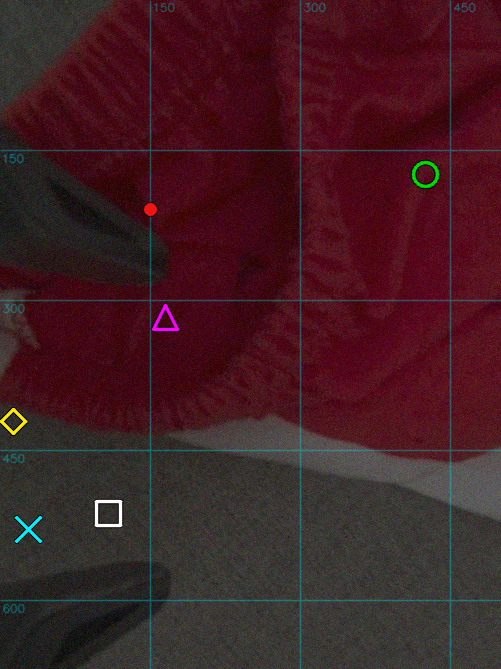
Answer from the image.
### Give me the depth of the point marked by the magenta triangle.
5.3 inches

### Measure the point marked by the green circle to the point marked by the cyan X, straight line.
4.0 inches

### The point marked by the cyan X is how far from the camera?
5.5 inches

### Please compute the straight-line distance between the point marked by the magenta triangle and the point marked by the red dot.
0.7 inches

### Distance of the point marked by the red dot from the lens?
5.2 inches

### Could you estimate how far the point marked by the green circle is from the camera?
5.4 inches

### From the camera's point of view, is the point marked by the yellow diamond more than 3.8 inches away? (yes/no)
Yes

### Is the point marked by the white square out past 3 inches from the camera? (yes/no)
Yes

